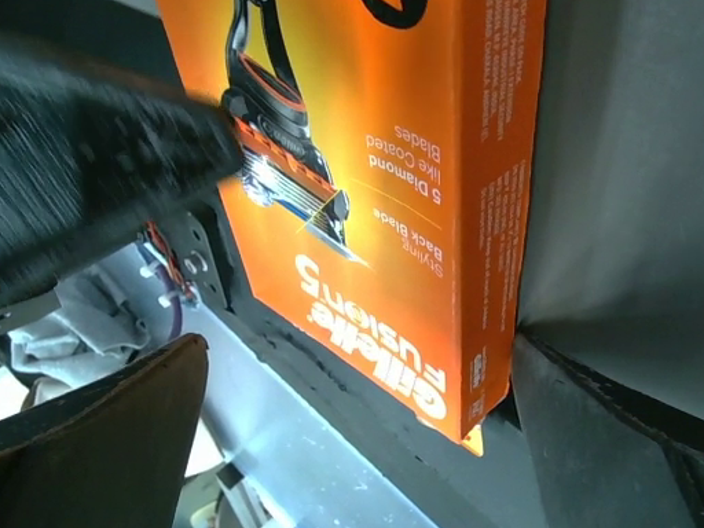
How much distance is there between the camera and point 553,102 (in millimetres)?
101

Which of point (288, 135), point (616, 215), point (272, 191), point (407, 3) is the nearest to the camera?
point (407, 3)

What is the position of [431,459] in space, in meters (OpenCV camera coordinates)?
(0.033, 0.082, 0.224)

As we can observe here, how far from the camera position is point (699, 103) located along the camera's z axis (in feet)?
0.27

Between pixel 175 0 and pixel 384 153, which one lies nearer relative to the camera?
pixel 384 153

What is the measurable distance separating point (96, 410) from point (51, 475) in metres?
0.02

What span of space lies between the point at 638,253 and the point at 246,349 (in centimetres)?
27.6

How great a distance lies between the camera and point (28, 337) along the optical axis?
0.53m

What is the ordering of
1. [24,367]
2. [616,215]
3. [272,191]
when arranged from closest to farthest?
[616,215], [272,191], [24,367]

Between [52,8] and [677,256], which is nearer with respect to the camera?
[677,256]

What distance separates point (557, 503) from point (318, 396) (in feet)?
0.61

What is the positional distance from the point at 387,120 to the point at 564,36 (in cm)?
3.4

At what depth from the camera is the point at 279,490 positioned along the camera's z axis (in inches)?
21.12

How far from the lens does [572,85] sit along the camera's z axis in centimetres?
9.7

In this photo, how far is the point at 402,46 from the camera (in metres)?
0.09

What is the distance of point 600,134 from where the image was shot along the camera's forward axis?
3.84 inches

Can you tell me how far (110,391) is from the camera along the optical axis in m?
0.10

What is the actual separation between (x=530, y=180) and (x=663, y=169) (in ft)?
0.09

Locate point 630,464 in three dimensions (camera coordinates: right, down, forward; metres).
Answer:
(0.043, 0.031, 0.081)

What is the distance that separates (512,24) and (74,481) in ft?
0.32

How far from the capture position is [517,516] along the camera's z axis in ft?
0.64

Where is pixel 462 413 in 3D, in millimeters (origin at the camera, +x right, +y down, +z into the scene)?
(29, 39, 138)

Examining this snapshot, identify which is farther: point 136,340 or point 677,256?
point 136,340
